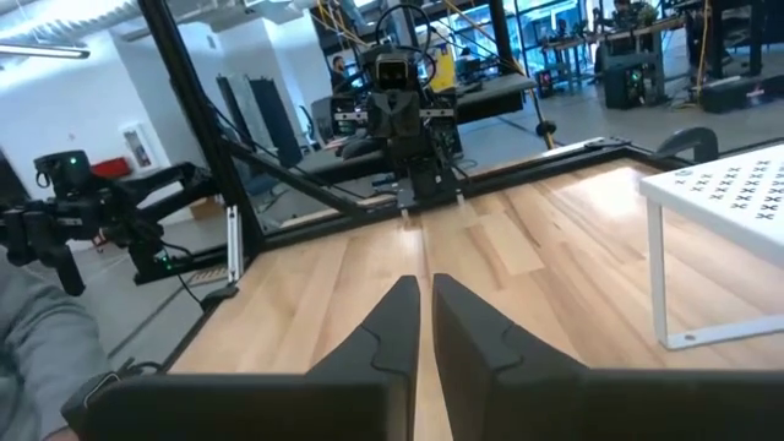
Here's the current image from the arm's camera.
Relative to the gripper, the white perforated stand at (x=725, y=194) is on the right.
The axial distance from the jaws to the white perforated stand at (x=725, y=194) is 12 cm.
